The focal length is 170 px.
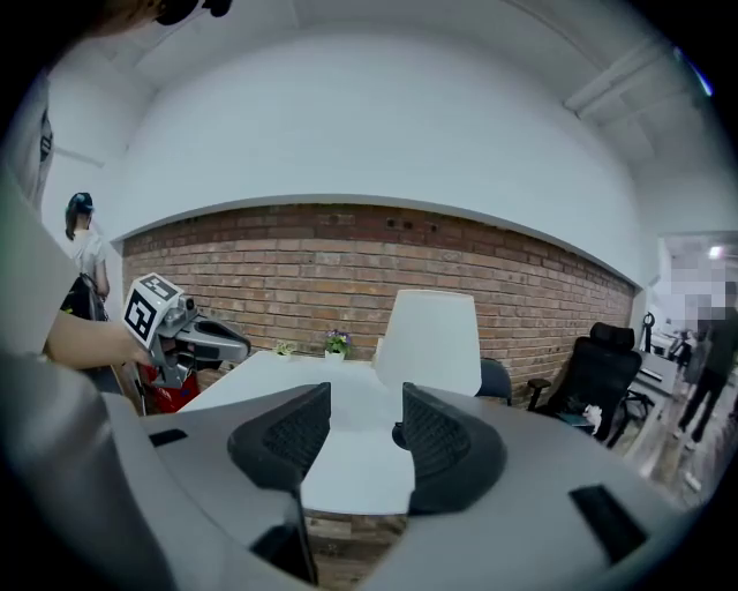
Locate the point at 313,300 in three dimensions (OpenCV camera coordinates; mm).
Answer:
(-247, 17, 745)

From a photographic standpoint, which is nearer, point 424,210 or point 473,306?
point 473,306

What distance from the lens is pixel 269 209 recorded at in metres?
0.692

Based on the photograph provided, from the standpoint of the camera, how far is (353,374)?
65.8 centimetres

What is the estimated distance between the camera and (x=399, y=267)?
2.402 ft

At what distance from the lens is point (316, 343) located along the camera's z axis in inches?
30.19

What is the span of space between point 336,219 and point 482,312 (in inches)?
31.73

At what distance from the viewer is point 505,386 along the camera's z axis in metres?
0.669

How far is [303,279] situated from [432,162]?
71.4 cm

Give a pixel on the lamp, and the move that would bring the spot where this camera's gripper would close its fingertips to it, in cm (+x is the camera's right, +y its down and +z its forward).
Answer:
[429,343], offset (10.3, 2.1, 15.7)

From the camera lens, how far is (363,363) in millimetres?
754

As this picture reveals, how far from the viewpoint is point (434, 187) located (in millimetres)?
559

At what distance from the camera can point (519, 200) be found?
56.1cm

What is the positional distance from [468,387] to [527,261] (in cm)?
89.4

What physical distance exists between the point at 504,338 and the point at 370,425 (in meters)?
0.816

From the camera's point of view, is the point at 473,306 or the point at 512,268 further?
the point at 512,268

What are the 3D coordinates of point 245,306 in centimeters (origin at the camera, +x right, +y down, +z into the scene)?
(-60.6, 4.7, 74.5)
